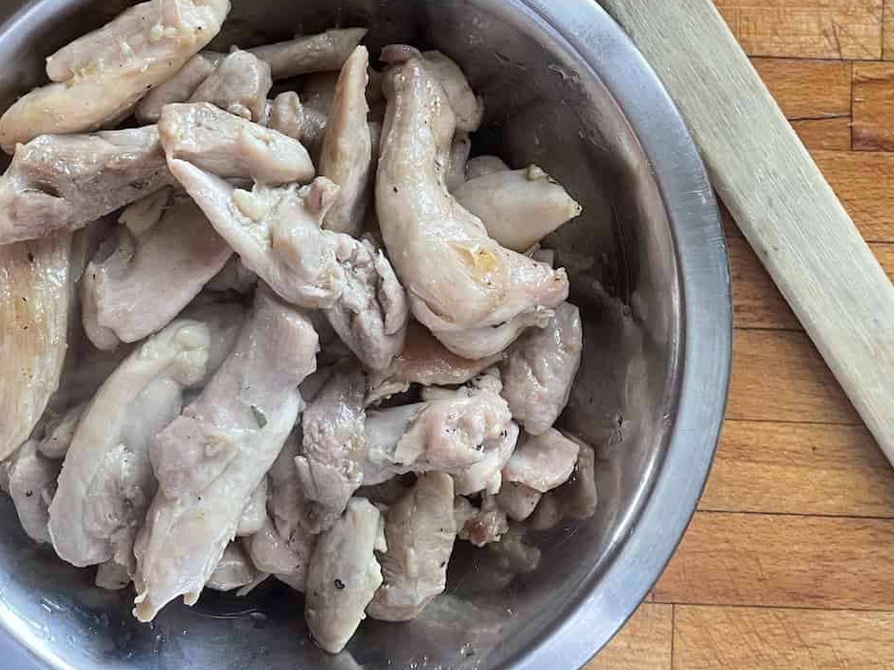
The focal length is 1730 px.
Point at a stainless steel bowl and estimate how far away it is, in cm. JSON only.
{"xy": [257, 642], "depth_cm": 54.8}
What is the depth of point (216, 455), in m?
0.500
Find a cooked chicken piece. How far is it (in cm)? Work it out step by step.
Pixel: (219, 455)
Edges: (140, 616), (290, 307)
Size in the image = √((290 - 140)² + (616 - 307)²) = 343 px
Real size ≈ 10.0 cm
Distance from the camera = focal length · real size / size in the image = 1730 · 10.0 / 343 = 50.4 cm
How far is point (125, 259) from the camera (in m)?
0.523
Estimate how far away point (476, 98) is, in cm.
56.2
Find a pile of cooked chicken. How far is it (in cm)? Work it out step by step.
Pixel: (267, 320)
Edges: (5, 113), (547, 526)
Size in the image = √((547 - 5)² + (526 - 113)²) = 681 px
Real size ≈ 20.5 cm
Distance from the camera = focal length · real size / size in the image = 1730 · 20.5 / 681 = 52.1 cm
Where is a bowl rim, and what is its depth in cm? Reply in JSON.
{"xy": [690, 274], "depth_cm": 52.1}
